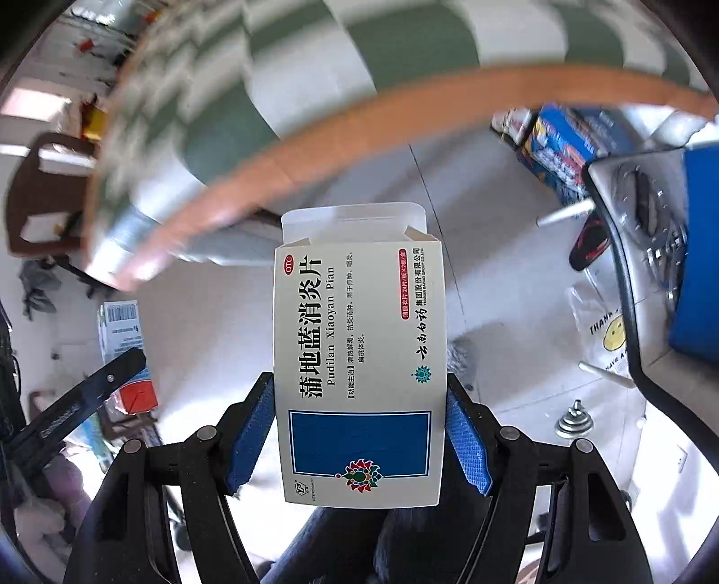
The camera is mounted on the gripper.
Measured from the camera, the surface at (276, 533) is 111.2 centimeters away.
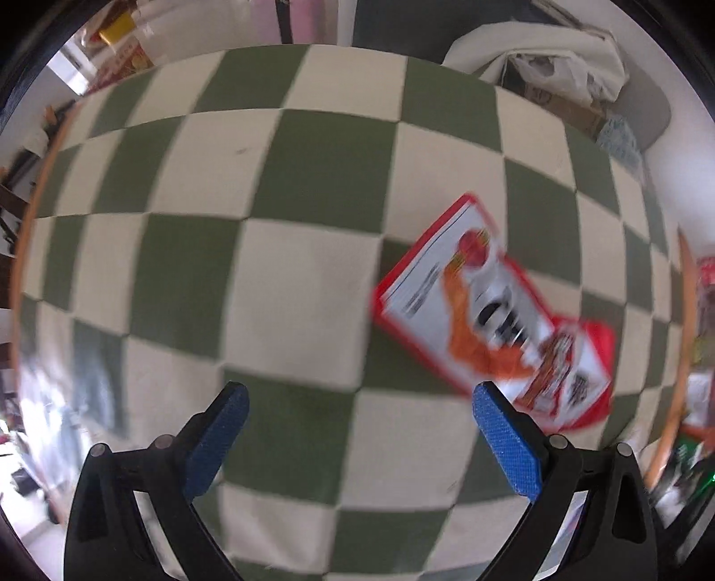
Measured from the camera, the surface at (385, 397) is 13.4 centimeters away.
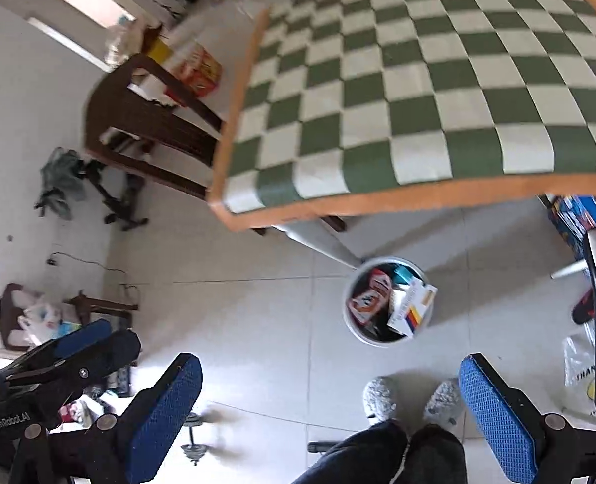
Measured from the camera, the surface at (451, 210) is 104.6 centimeters away.
